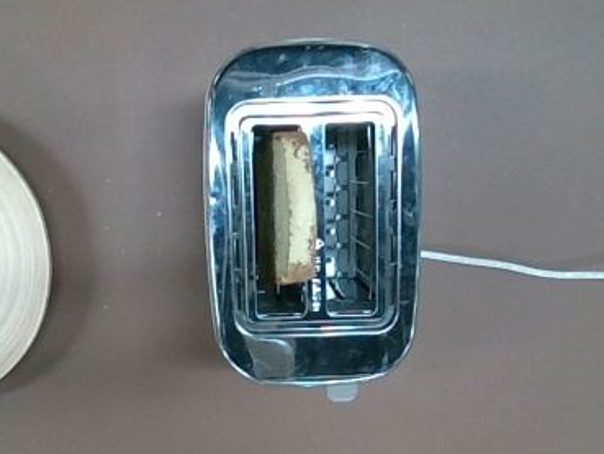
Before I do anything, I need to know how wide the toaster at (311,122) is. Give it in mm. 153 millimetres
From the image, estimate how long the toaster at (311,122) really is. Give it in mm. 249 millimetres
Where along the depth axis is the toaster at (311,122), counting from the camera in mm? 446 millimetres
